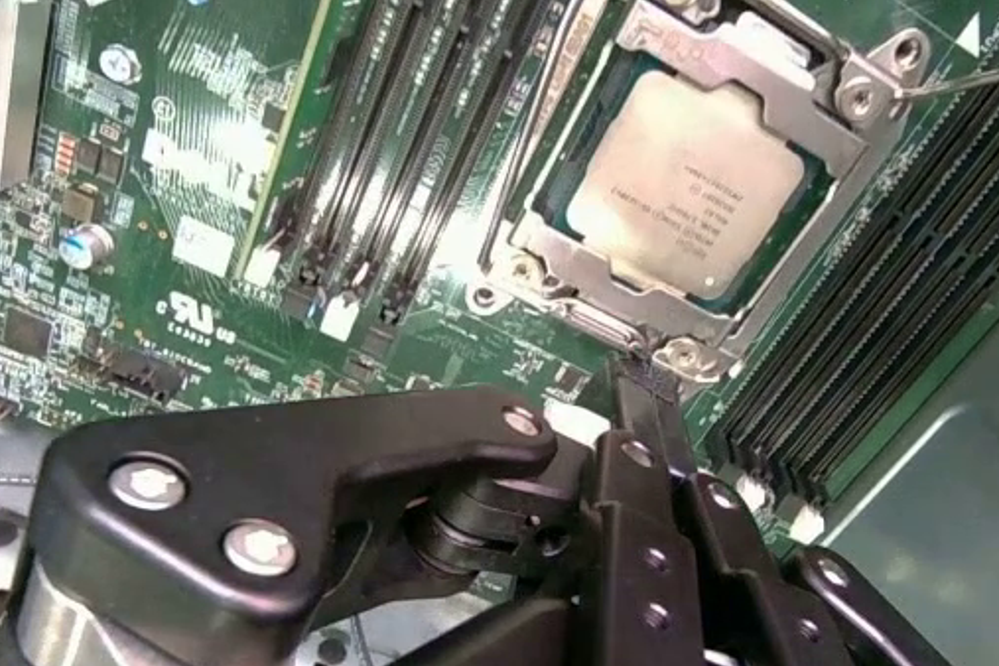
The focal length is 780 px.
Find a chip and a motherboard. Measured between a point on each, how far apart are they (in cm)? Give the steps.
Chip: at (686, 186), depth: about 17.3 cm
Motherboard: at (227, 192), depth: about 18.3 cm
Offset across the image: about 10.7 cm
Depth offset = 18.3 - 17.3 = 1.0 cm
Total distance = sqrt(offset across the image^2 + depth offset^2) = sqrt(10.7^2 + 1.0^2) = 10.7 cm
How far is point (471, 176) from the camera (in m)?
0.178
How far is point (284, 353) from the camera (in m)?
0.207
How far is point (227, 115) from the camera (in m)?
0.173
